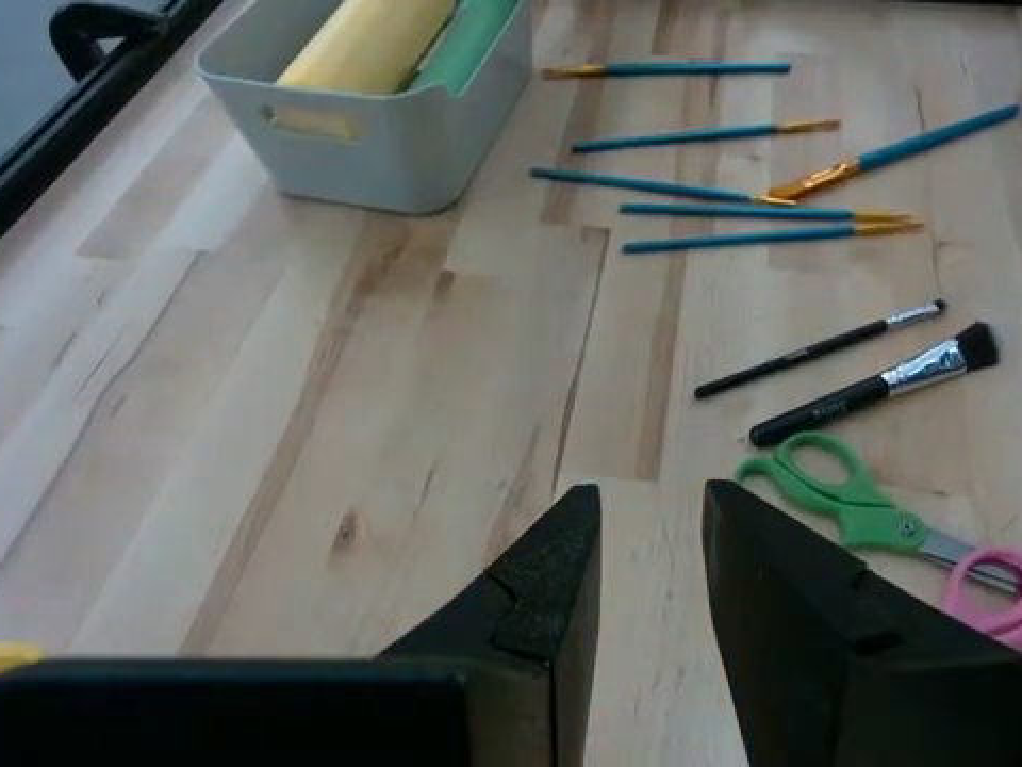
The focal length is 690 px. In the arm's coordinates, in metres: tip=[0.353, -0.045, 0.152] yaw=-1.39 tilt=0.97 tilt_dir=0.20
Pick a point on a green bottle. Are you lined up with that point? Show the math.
Green bottle: pixel (467, 41)
Where the gripper would land if lowered straight down: (633, 715)
Offset right in the picture ≈ -0.087 m
Offset up in the picture ≈ 0.367 m
Picture right, in the arm's axes = (cos(yaw), sin(yaw)) = (cos(-1.39), sin(-1.39)) = (0.180, -0.984)
Picture up, in the arm's axes = (-sin(yaw), cos(yaw)) = (0.984, 0.180)
Move = offset right * picture right + offset up * picture up = -0.087 * (0.180, -0.984) + 0.367 * (0.984, 0.180) = (0.345, 0.152) m
Goal = tip + move = (0.353, -0.045) + (0.345, 0.152) = (0.698, 0.107) m
Length of the move = sqrt(0.345^2 + 0.152^2) = 0.377 m
Lined up (within 0.02 m)? 0.377 >= 0.02, so no
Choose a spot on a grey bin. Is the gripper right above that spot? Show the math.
Grey bin: pixel (360, 137)
Where the gripper would land if lowered straight down: (633, 715)
Offset right in the picture ≈ -0.133 m
Offset up in the picture ≈ 0.268 m
Picture right, in the arm's axes = (cos(yaw), sin(yaw)) = (cos(-1.39), sin(-1.39)) = (0.180, -0.984)
Picture up, in the arm's axes = (-sin(yaw), cos(yaw)) = (0.984, 0.180)
Move = offset right * picture right + offset up * picture up = -0.133 * (0.180, -0.984) + 0.268 * (0.984, 0.180) = (0.240, 0.179) m
Goal = tip + move = (0.353, -0.045) + (0.240, 0.179) = (0.593, 0.134) m
Length of the move = sqrt(0.240^2 + 0.179^2) = 0.299 m
Lined up (within 0.02 m)? 0.299 >= 0.02, so no
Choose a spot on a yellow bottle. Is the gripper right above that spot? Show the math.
Yellow bottle: pixel (365, 45)
Where the gripper would land if lowered straight down: (633, 715)
Offset right in the picture ≈ -0.136 m
Offset up in the picture ≈ 0.326 m
Picture right, in the arm's axes = (cos(yaw), sin(yaw)) = (cos(-1.39), sin(-1.39)) = (0.180, -0.984)
Picture up, in the arm's axes = (-sin(yaw), cos(yaw)) = (0.984, 0.180)
Move = offset right * picture right + offset up * picture up = -0.136 * (0.180, -0.984) + 0.326 * (0.984, 0.180) = (0.296, 0.193) m
Goal = tip + move = (0.353, -0.045) + (0.296, 0.193) = (0.649, 0.148) m
Length of the move = sqrt(0.296^2 + 0.193^2) = 0.353 m
Lined up (within 0.02 m)? 0.353 >= 0.02, so no
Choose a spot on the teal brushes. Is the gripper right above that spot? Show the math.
Teal brushes: pixel (690, 192)
Where the gripper would land if lowered straight down: (633, 715)
Offset right in the picture ≈ 0.044 m
Offset up in the picture ≈ 0.282 m
Picture right, in the arm's axes = (cos(yaw), sin(yaw)) = (cos(-1.39), sin(-1.39)) = (0.180, -0.984)
Picture up, in the arm's axes = (-sin(yaw), cos(yaw)) = (0.984, 0.180)
Move = offset right * picture right + offset up * picture up = 0.044 * (0.180, -0.984) + 0.282 * (0.984, 0.180) = (0.285, 0.007) m
Goal = tip + move = (0.353, -0.045) + (0.285, 0.007) = (0.638, -0.038) m
Length of the move = sqrt(0.285^2 + 0.007^2) = 0.285 m
Lined up (within 0.02 m)? 0.285 >= 0.02, so no
